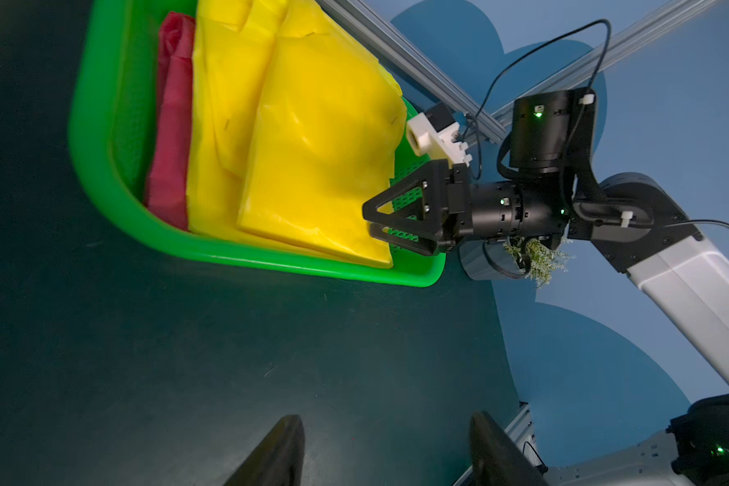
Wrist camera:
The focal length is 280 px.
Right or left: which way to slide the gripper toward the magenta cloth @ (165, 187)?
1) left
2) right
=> 1
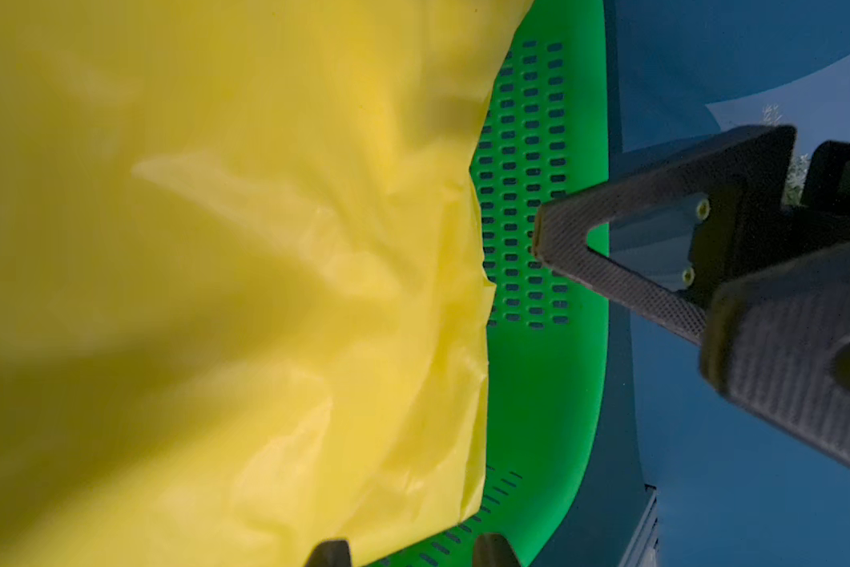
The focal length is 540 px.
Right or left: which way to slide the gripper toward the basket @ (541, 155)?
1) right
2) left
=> 1
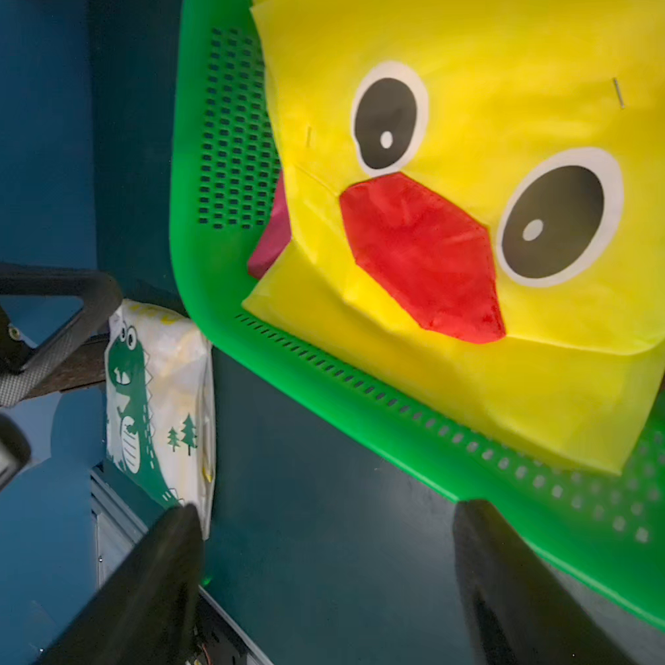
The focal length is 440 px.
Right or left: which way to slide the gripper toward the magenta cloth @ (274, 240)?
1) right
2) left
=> 2
